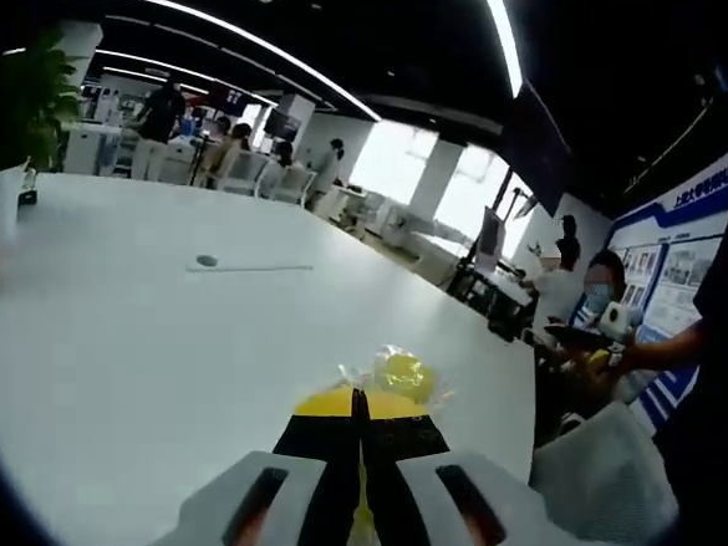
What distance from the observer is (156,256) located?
0.338m

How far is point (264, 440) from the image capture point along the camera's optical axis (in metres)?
0.184

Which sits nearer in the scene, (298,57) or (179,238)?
(179,238)

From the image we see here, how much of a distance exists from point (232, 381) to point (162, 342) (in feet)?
0.298

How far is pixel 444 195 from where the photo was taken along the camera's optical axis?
4855 millimetres

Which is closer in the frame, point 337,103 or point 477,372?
point 477,372

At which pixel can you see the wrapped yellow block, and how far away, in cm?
[400,374], 29.8 cm

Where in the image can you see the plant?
(13, 103)

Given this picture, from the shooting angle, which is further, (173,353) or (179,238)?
(179,238)

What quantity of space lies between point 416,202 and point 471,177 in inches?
48.64

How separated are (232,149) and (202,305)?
91.31 inches

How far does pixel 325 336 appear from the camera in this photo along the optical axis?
0.377 metres

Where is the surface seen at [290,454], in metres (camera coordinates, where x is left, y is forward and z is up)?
(0.019, 0.055, -0.048)

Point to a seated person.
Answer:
(597,309)

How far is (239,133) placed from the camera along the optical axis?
211.9 cm

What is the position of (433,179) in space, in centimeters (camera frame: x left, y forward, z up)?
(-141.0, 495.2, 186.9)

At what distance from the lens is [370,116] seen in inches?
213.50

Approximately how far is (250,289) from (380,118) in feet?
20.298

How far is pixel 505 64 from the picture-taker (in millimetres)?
1487

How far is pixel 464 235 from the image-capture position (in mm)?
4635
